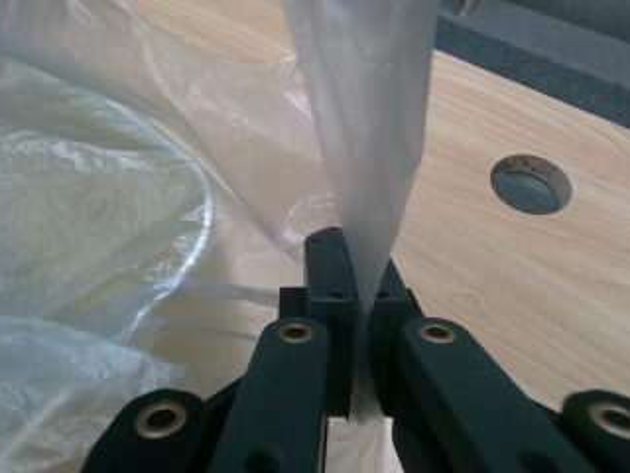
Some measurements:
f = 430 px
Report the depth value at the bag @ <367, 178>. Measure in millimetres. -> around 97 mm
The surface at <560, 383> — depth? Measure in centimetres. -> around 21.3 cm
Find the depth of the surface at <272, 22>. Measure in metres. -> around 0.387 m
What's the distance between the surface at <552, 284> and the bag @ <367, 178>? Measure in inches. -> around 7.5 in
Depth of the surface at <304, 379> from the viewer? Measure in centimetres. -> around 6.1 cm
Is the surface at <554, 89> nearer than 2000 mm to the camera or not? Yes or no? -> yes
